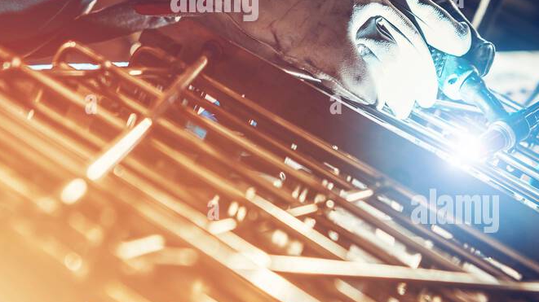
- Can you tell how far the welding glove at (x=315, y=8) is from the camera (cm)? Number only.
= 53.4
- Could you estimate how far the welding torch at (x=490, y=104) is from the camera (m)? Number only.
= 0.549
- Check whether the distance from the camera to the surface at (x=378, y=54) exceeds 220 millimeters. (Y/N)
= Y
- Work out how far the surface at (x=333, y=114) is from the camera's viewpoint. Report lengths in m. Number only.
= 0.532
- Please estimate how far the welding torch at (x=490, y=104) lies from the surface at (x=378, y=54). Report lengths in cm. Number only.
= 8.7
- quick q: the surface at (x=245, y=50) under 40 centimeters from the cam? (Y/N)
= N
